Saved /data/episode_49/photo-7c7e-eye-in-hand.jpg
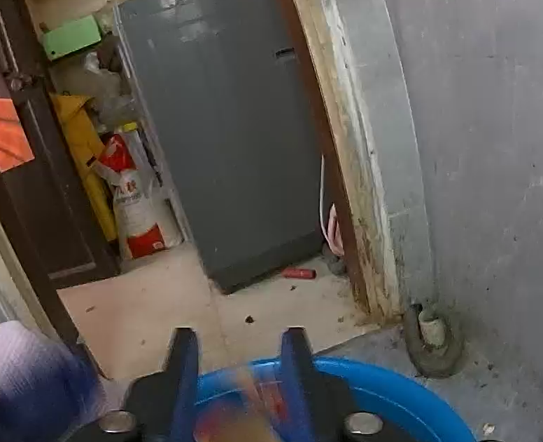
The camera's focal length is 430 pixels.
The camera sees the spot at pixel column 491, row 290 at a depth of 0.685 metres.
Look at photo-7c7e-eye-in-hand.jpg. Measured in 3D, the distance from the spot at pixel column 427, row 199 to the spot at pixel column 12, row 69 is 1.368 metres.
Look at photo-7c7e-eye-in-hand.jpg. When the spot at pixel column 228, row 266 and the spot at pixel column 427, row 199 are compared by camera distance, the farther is the spot at pixel column 228, row 266.
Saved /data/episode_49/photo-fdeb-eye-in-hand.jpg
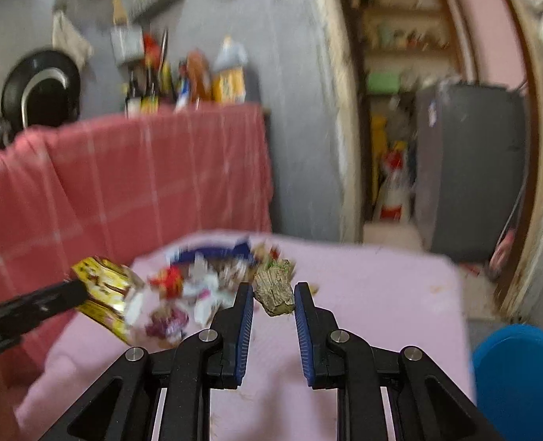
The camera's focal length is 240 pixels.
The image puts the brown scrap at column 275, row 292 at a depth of 0.124 metres.
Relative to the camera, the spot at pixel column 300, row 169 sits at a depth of 0.741 metres.
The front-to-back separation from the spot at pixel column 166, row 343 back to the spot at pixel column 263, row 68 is 0.450 metres.
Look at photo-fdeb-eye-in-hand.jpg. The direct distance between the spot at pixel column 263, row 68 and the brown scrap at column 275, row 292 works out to 0.734 metres.
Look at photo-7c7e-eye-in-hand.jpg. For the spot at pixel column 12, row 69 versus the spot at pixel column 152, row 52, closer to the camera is the spot at pixel column 152, row 52.
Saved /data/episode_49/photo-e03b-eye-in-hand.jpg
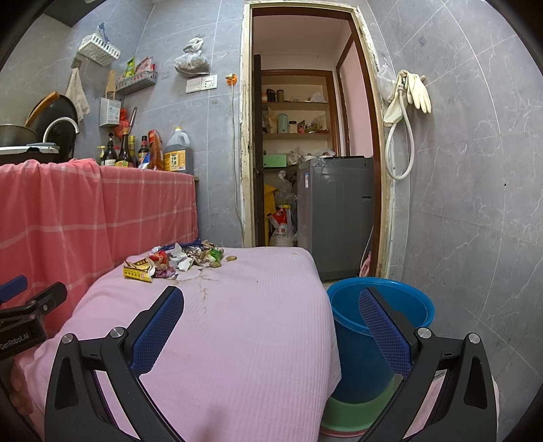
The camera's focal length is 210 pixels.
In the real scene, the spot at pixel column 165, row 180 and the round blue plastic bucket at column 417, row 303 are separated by 0.833 metres, point to point.
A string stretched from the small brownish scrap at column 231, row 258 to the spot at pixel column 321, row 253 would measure 1.001 metres.
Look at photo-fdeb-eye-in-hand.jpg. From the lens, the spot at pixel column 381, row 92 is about 1.396 metres away.
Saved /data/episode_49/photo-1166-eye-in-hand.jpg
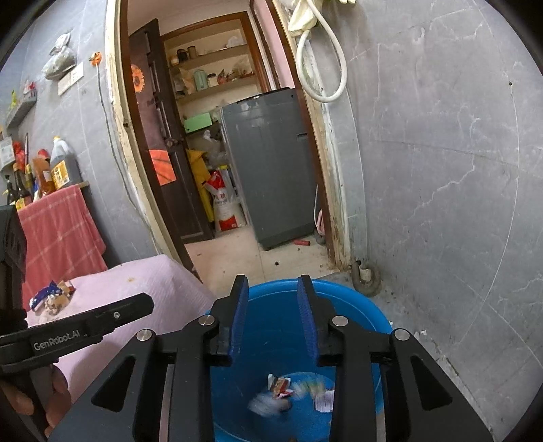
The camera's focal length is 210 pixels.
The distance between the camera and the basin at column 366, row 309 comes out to 0.245 metres.
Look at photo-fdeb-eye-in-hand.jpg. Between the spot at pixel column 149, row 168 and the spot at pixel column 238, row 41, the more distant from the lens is the spot at pixel column 238, row 41.
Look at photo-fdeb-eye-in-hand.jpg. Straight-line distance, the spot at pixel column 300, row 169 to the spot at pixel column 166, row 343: 0.638 metres.
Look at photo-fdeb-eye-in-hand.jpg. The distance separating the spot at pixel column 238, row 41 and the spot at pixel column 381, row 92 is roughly 1.199 metres.
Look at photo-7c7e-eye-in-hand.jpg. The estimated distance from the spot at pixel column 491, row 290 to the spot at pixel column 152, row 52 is 0.900 metres.
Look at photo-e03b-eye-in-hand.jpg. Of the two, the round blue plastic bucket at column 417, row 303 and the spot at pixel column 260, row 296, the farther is the round blue plastic bucket at column 417, row 303.
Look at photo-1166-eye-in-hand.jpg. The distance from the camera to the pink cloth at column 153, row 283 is 0.270 metres.
